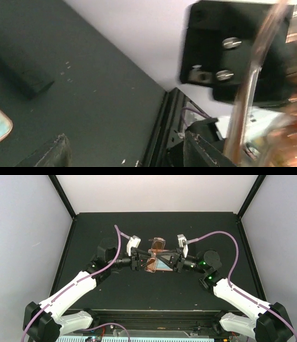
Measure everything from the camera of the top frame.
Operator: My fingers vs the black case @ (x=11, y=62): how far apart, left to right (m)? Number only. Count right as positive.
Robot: -0.213
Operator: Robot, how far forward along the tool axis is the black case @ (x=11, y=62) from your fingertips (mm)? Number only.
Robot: 280
